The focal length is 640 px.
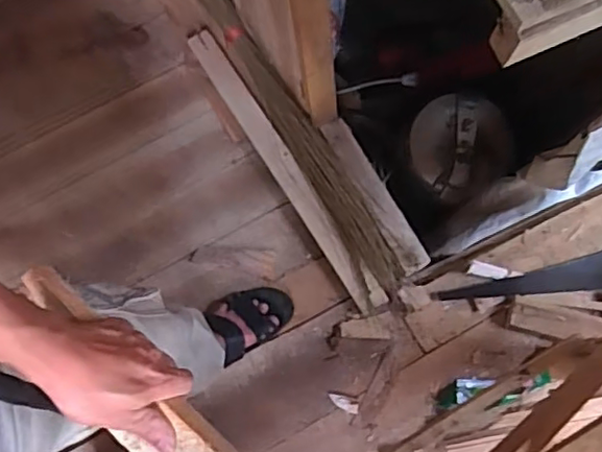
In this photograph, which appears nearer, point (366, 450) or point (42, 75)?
point (366, 450)

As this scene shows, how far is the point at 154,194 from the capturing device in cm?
135.0

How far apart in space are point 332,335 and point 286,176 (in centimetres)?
33.0

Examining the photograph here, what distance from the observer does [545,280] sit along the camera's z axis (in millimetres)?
1172

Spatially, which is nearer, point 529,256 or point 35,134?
point 529,256

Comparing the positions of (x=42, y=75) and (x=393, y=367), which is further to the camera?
(x=42, y=75)

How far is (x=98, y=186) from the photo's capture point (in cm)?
136.6

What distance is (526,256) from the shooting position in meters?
1.20

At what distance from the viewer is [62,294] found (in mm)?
549

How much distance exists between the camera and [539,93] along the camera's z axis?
4.304 feet

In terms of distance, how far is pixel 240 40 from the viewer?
4.527ft

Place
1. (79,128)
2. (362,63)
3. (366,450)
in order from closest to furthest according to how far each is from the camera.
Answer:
(366,450) → (79,128) → (362,63)

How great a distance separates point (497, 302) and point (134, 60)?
92.9 cm

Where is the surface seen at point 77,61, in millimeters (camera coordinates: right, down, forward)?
(-502, -370, 1474)

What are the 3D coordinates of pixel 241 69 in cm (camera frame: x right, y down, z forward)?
(-12.5, -33.0, 136.7)

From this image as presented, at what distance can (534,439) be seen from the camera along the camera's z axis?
0.57m

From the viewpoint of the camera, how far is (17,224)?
135.4 centimetres

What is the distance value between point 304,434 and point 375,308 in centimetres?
26.7

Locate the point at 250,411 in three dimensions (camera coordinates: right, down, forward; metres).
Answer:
(-0.092, 0.342, 1.176)

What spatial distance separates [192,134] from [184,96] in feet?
0.28

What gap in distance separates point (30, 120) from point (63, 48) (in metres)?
0.19

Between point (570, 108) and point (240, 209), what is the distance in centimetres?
69.0

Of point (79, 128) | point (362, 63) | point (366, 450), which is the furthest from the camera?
point (362, 63)
